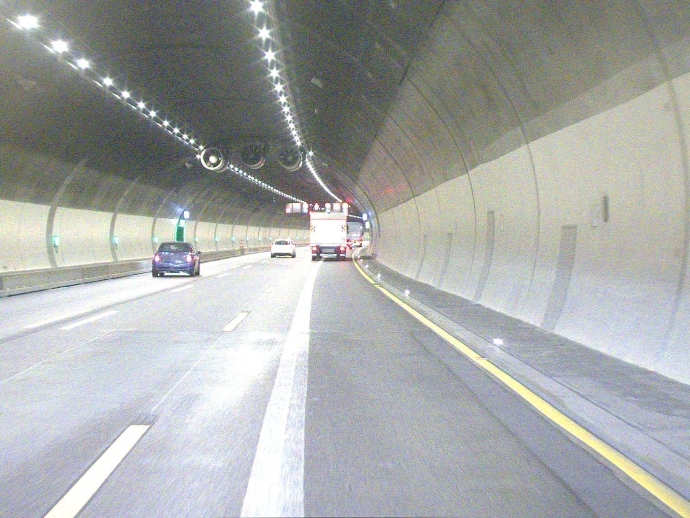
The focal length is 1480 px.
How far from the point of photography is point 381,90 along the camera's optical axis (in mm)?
43411

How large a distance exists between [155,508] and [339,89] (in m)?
41.5

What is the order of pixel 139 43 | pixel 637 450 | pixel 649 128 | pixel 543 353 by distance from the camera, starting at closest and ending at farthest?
1. pixel 637 450
2. pixel 649 128
3. pixel 543 353
4. pixel 139 43

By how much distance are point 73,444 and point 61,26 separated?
33.6m

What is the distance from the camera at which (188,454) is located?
10.4 m

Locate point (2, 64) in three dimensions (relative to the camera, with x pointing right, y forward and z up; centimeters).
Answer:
(-1017, 4369, 574)

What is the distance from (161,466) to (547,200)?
16.6 metres

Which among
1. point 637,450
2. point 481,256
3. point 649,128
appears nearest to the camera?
point 637,450

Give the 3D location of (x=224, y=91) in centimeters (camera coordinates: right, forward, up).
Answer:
(-547, 6702, 756)

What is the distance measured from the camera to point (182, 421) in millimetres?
12224

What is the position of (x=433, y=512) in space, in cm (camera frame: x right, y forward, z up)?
(49, 826, -140)

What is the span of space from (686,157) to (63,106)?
42.1 meters

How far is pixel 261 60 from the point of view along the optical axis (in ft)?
175

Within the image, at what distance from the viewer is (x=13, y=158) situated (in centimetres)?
5577

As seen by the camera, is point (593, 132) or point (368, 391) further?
point (593, 132)

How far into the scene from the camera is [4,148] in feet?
175

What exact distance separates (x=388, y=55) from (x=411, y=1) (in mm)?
8919

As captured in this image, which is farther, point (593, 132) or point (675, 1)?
point (593, 132)

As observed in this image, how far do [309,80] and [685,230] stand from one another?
39.6 metres

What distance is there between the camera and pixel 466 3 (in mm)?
23509

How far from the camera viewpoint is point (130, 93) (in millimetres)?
60310

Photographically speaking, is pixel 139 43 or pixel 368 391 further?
pixel 139 43

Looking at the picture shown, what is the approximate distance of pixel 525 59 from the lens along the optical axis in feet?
73.9
